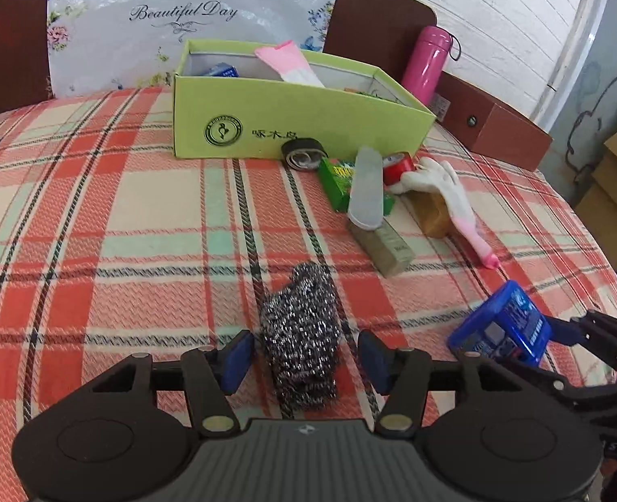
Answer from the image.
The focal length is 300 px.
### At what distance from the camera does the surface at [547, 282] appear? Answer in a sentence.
Seen from the camera, the surface at [547, 282] lies at a depth of 290 millimeters.

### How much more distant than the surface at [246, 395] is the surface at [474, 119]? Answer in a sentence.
The surface at [474, 119] is more remote from the camera than the surface at [246, 395] by 318 millimeters.

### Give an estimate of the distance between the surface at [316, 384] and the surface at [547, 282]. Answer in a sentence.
From the surface at [316, 384] to the surface at [547, 282] it is 340 millimeters.

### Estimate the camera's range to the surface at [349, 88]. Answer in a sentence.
The photo places the surface at [349, 88] at a depth of 406 millimeters.

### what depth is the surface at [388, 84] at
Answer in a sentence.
Seen from the camera, the surface at [388, 84] lies at a depth of 369 millimeters.

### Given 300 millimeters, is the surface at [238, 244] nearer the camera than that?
yes

